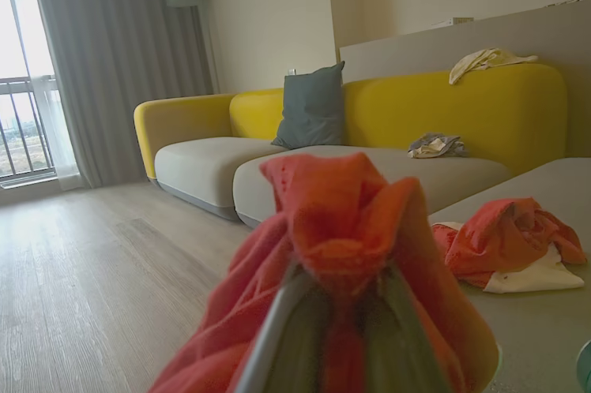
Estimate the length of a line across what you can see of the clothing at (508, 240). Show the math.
Actual span ≈ 12.3 cm
Opposite edges: (505, 199), (512, 291)
Span in pixels = √((512 - 505)² + (291 - 199)²) = 92 px
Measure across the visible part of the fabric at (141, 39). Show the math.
Actual span ≈ 109.7 cm
Opposite edges: (53, 60), (199, 27)
Span in pixels = √((199 - 53)² + (60 - 27)²) = 150 px
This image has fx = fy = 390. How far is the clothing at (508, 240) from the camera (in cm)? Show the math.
Distance = focal length × actual span / span in pixels = 390 × 12.3 / 92 = 52.1 cm
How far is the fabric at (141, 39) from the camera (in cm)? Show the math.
Distance = focal length × actual span / span in pixels = 390 × 109.7 / 150 = 285.2 cm
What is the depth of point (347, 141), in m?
1.811
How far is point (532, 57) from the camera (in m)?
1.392
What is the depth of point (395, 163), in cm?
128.9
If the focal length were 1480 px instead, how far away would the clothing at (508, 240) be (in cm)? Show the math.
Distance = focal length × actual span / span in pixels = 1480 × 12.3 / 92 = 197.9 cm
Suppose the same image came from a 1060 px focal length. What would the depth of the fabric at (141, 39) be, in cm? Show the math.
Distance = focal length × actual span / span in pixels = 1060 × 109.7 / 150 = 775.2 cm
